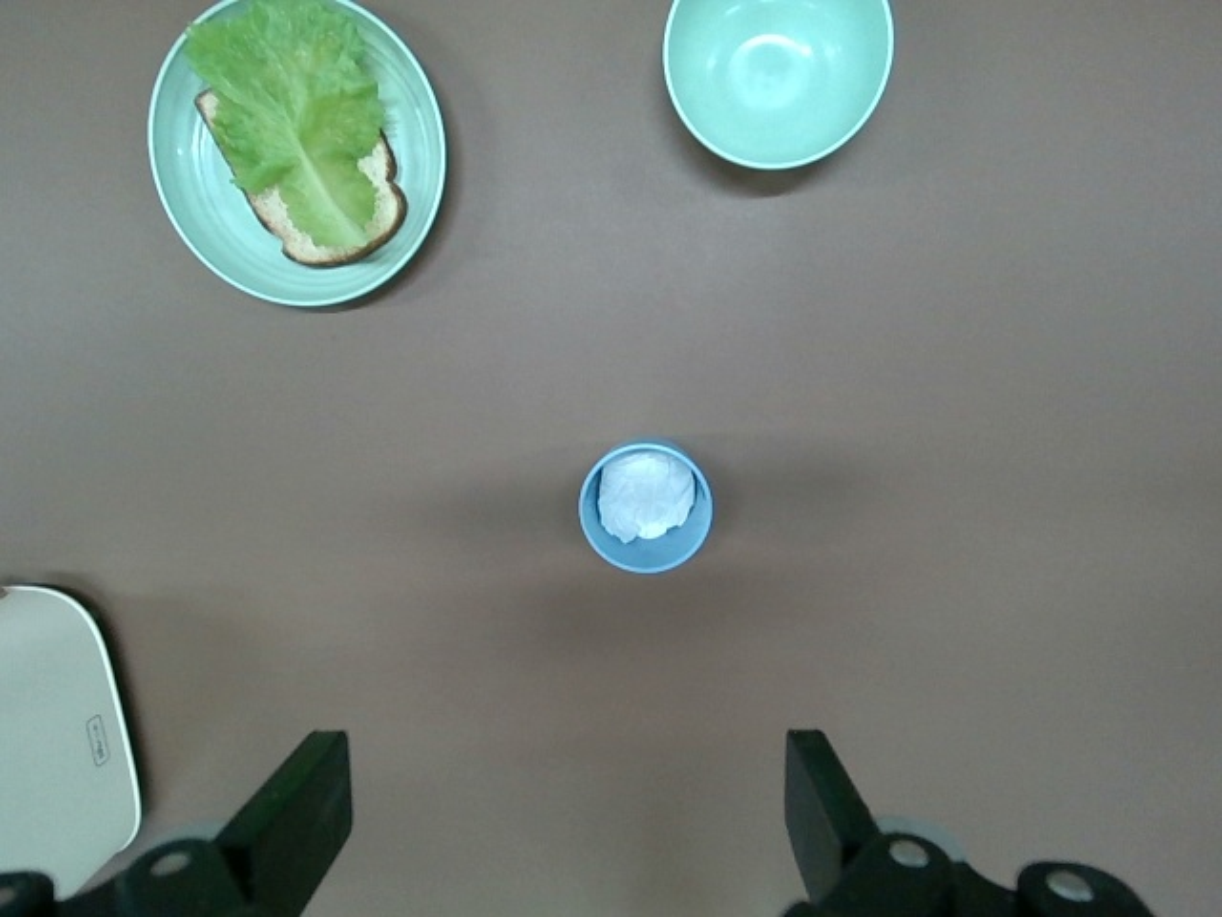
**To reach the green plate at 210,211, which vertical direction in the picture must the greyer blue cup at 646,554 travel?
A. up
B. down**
A.

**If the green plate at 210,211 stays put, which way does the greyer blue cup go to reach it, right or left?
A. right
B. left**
B.

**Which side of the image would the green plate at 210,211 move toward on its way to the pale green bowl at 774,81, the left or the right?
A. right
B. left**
A.

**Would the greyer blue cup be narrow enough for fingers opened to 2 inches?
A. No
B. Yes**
A.

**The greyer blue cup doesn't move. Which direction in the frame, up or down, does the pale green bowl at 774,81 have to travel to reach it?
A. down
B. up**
A.

